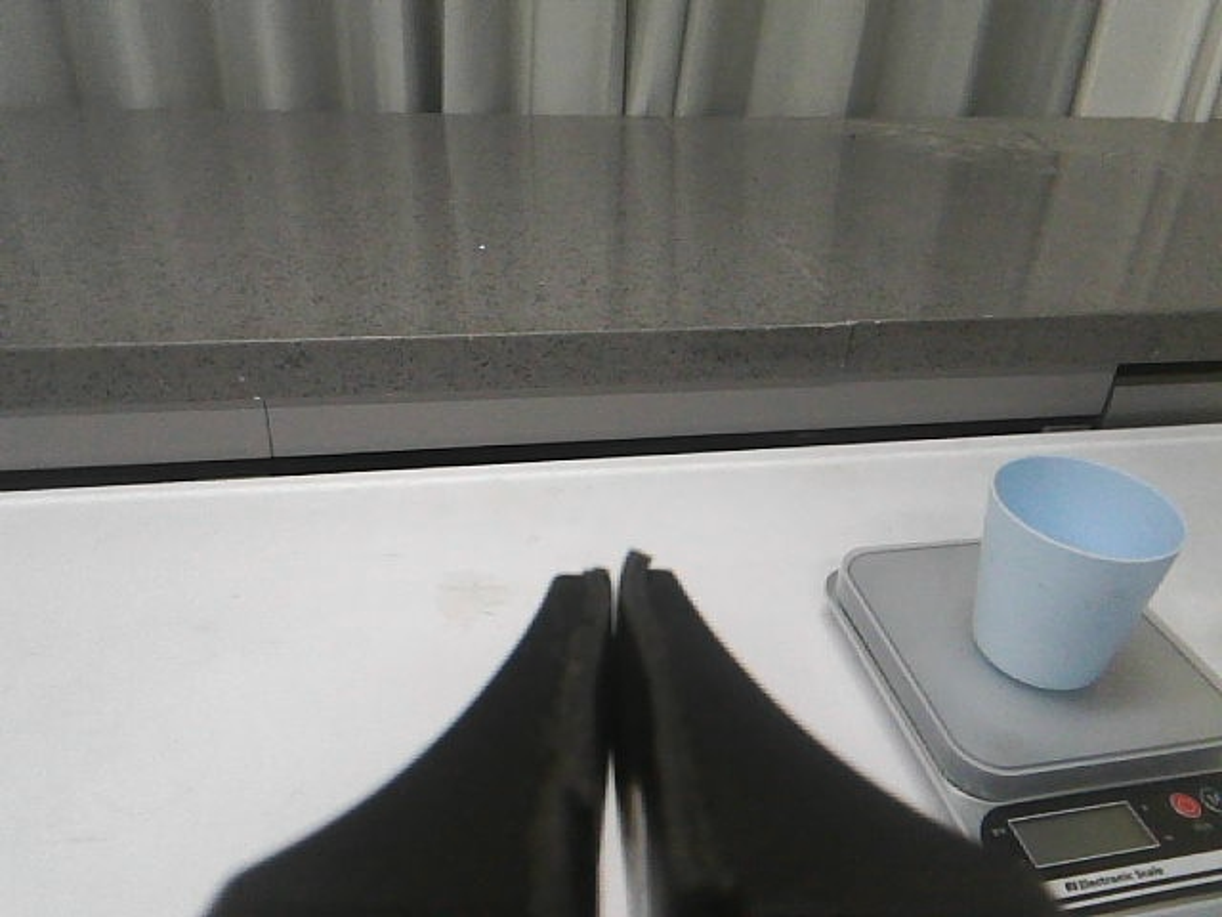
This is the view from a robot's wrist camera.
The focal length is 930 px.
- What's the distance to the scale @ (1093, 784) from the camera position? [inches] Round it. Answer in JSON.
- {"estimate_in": 15}
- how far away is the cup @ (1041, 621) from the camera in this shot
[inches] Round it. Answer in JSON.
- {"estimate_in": 16}
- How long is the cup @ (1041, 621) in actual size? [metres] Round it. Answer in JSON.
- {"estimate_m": 0.10}
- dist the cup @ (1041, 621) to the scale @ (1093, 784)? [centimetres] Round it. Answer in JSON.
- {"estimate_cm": 7}
